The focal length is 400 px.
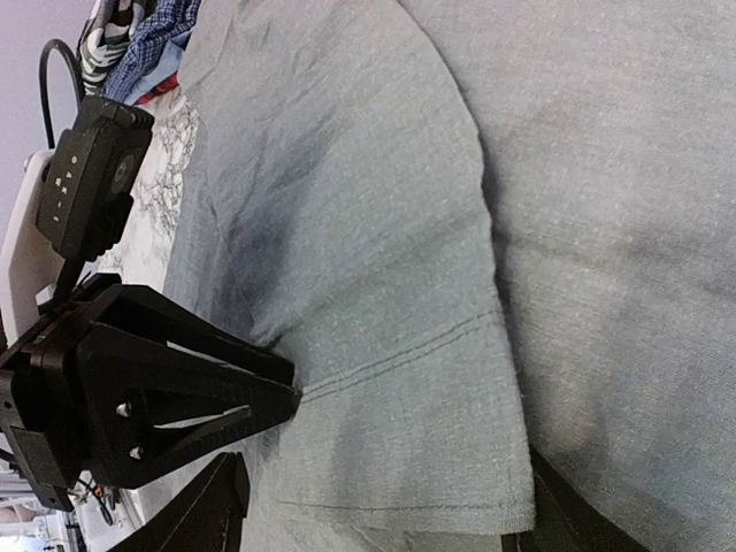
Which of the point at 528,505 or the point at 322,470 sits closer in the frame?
the point at 528,505

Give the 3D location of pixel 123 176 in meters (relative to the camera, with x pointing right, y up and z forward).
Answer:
(-0.084, 0.034, 0.121)

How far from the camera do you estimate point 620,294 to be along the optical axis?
0.08 meters

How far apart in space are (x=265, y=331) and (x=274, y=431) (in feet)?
0.14

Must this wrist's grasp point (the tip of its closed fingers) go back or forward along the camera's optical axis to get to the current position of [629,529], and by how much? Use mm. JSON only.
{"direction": "back", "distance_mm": 25}

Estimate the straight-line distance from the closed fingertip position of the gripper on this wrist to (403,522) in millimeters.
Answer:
23

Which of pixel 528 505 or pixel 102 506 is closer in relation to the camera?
pixel 528 505

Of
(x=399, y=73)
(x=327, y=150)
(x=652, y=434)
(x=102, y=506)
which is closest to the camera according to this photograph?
(x=652, y=434)

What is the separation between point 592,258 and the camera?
89 mm

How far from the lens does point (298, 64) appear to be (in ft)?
0.63

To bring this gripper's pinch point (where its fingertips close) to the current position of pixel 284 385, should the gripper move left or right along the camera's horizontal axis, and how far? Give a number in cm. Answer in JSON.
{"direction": "left", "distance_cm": 2.9}

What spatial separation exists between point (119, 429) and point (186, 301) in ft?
0.47

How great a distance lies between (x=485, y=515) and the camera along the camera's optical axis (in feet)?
0.26

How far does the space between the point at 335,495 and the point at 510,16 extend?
0.18m

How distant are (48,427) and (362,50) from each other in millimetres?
192

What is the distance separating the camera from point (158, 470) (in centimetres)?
12.6

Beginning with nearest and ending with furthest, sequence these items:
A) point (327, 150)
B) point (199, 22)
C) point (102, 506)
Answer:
point (327, 150) → point (199, 22) → point (102, 506)

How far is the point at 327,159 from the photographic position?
0.16m

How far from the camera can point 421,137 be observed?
13.0cm

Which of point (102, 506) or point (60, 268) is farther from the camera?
point (102, 506)

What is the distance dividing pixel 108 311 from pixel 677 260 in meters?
0.18

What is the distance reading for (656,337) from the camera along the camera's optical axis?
0.07 metres

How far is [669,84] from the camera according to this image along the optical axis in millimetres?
78

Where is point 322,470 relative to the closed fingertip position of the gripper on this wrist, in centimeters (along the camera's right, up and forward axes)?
(-1.4, -1.7, 3.3)

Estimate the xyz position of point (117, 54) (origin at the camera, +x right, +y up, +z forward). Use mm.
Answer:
(-235, 213, 296)

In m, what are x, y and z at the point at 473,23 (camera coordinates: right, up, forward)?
(0.043, 0.094, 0.124)

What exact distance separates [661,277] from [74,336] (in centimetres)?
17.2
